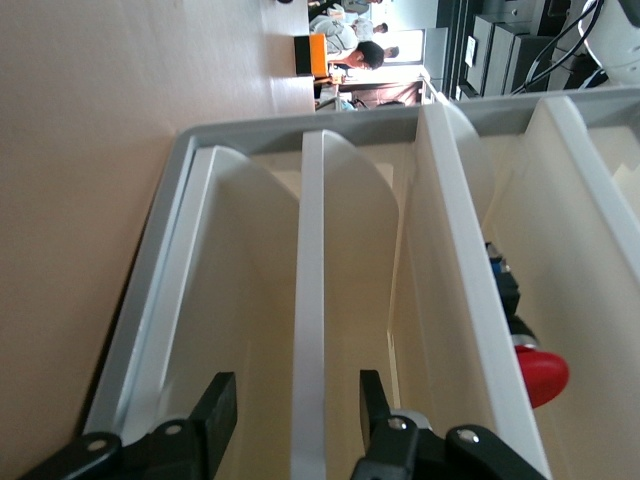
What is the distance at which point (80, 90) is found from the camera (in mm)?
155

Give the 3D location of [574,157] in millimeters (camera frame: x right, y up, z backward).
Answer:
(122, 42, -187)

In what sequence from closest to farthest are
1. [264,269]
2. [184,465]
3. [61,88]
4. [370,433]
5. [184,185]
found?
1. [184,465]
2. [370,433]
3. [61,88]
4. [184,185]
5. [264,269]

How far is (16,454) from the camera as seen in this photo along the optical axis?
12.1 cm

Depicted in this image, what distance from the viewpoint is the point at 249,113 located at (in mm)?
423

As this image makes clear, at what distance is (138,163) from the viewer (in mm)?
197

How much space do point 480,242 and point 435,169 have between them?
47 millimetres

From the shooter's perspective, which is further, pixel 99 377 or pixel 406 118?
pixel 406 118

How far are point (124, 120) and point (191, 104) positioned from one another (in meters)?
0.090

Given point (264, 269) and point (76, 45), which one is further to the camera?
point (264, 269)

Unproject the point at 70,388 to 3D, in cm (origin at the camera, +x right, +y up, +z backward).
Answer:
(-9.5, -5.4, -14.4)

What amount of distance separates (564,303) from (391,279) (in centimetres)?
13.5

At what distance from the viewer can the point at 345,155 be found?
0.231 m

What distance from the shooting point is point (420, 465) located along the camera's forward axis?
0.104 meters

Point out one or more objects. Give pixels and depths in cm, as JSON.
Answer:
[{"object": "white drawer-front lip", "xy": [308, 300], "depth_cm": 16.8}]

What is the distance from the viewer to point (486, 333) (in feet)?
0.447

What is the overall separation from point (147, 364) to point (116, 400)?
17mm

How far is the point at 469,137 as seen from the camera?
227 mm
